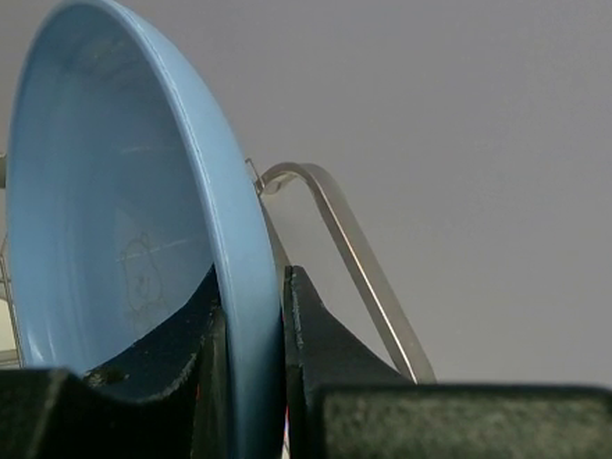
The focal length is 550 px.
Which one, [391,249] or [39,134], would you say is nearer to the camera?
[39,134]

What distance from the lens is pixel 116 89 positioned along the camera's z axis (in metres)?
0.197

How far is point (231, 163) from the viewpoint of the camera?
12.4cm

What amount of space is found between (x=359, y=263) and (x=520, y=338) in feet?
1.115

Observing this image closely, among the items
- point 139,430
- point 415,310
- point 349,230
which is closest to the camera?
point 139,430

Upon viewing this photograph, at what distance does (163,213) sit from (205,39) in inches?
8.63

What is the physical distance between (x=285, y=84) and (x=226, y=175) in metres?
0.293

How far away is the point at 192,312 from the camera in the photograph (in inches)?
4.18

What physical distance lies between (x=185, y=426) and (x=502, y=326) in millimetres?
559

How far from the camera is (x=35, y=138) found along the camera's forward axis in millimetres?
224

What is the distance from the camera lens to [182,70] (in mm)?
135

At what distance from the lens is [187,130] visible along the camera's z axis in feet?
0.390

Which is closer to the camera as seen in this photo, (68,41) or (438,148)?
(68,41)

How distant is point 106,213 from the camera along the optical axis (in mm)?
224

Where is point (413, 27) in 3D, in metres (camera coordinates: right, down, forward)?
(0.073, -0.137, 0.364)

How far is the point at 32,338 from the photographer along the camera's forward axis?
0.243 metres

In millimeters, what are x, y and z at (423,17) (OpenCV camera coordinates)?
(78, -141, 359)

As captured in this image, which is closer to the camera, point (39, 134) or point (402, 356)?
point (39, 134)

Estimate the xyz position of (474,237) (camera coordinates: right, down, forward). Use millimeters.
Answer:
(151, 6, 491)

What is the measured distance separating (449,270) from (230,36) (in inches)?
11.66

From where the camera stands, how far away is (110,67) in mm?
191

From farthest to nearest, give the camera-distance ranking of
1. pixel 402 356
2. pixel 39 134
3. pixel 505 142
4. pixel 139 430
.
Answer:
1. pixel 505 142
2. pixel 402 356
3. pixel 39 134
4. pixel 139 430

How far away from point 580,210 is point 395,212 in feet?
0.503
